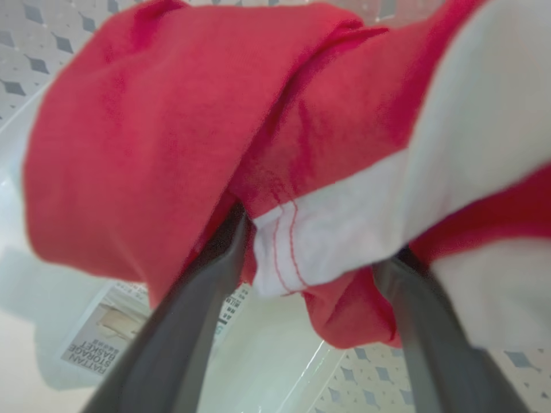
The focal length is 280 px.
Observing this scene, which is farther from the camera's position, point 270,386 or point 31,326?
point 270,386

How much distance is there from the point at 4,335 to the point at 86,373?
0.041m

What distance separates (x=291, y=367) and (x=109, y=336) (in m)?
0.103

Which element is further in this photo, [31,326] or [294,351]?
[294,351]

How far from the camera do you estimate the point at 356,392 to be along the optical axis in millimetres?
153

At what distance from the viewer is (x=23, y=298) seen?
0.440ft

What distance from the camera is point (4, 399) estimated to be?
0.433 feet

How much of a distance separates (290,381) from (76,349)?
4.62 inches

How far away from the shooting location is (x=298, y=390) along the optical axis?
17.2cm

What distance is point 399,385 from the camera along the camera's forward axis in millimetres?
136

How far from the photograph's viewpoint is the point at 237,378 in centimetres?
16.9

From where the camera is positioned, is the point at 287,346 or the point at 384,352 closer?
the point at 384,352

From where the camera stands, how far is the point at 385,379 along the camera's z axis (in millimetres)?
144

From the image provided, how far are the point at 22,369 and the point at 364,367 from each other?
172 mm

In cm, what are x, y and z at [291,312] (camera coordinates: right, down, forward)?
(1.0, 6.5, 17.3)

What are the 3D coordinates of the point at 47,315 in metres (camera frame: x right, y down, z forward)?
(-0.109, 0.052, 0.140)

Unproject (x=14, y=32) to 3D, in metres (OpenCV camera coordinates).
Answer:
(-0.128, -0.086, 0.137)

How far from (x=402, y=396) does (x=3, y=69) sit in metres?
0.252

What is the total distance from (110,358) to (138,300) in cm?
3.3

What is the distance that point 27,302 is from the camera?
13.6 cm

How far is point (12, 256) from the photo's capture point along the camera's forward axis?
132 millimetres
